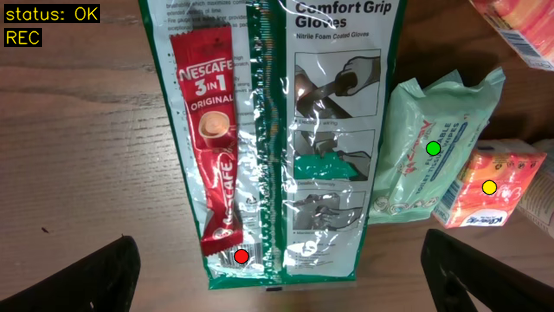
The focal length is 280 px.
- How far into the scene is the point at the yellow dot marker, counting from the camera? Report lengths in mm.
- 209mm
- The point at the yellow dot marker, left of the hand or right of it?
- right
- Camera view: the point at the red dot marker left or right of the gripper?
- left
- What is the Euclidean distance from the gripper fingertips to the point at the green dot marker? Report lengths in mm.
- 140mm
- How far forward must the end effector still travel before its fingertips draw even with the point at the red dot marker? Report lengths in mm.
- 106mm
